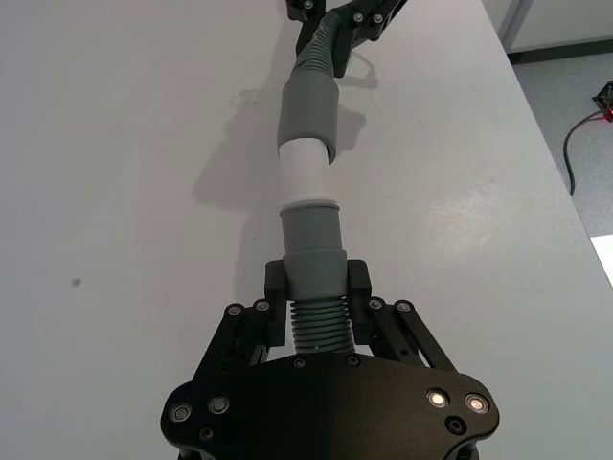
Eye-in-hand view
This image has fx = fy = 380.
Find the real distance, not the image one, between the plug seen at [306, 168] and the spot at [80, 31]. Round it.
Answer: 13 inches
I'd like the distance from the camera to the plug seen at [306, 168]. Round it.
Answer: 6 inches
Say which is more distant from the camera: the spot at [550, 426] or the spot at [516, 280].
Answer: The spot at [516, 280]
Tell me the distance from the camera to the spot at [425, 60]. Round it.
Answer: 12 inches
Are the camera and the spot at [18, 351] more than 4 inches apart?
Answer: Yes
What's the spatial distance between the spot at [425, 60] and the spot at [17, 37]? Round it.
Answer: 14 inches
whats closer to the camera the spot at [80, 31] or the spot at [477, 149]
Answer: The spot at [477, 149]
